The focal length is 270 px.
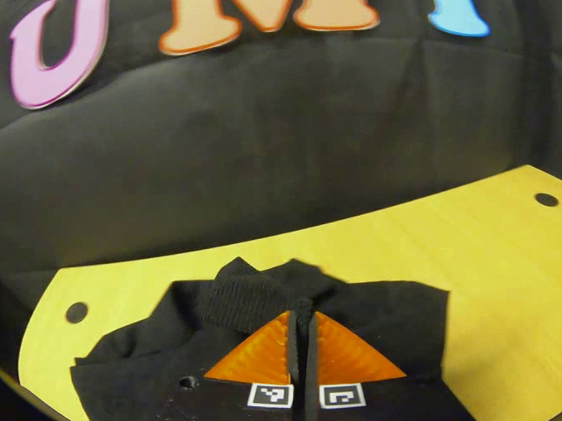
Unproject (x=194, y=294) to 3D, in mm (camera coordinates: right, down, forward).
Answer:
(-109, 118, 298)

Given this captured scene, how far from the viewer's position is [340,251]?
1.194ft

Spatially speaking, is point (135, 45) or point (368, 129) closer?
point (135, 45)

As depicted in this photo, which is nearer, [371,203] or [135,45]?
[135,45]

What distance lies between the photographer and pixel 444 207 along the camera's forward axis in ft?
1.329

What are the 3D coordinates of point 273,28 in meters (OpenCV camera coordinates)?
(-0.019, -0.294, 0.291)

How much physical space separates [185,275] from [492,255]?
0.435m

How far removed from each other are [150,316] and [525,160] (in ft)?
2.944

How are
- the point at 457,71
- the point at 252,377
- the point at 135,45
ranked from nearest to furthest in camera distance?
the point at 252,377
the point at 135,45
the point at 457,71

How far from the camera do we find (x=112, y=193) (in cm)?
36.1

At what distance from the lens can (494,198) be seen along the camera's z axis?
0.395 meters

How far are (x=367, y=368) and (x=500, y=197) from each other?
51.9 cm

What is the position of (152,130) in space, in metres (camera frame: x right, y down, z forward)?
(-0.190, -0.127, 0.334)

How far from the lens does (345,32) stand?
11.86 inches

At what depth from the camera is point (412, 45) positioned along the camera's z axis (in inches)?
12.34

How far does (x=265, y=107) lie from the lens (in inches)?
13.96

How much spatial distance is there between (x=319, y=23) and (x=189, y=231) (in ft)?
1.417

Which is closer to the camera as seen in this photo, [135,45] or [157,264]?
[135,45]

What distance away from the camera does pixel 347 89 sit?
353 mm

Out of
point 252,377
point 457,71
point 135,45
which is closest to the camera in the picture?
point 252,377

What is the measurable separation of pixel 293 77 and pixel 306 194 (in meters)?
0.217

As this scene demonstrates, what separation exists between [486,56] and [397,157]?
12.99 inches

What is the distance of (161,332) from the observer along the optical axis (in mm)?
239
